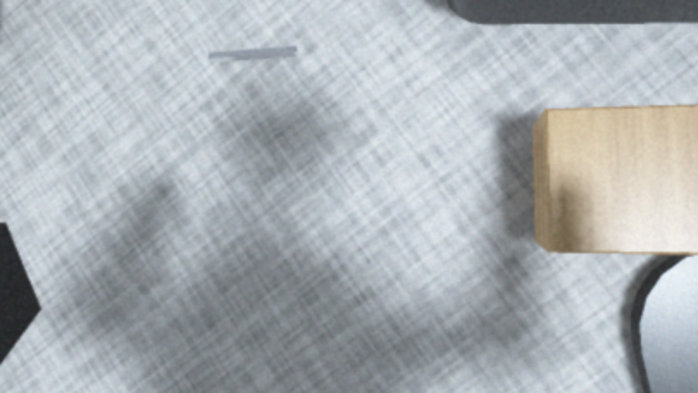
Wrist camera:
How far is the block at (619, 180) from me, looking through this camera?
~13.8 cm

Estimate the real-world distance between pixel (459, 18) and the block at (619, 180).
~7.9 cm

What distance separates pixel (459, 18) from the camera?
~18.4 cm

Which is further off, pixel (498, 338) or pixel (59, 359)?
pixel (59, 359)

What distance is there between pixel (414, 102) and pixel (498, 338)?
~8.1 cm

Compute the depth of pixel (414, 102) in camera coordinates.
~18.7 cm

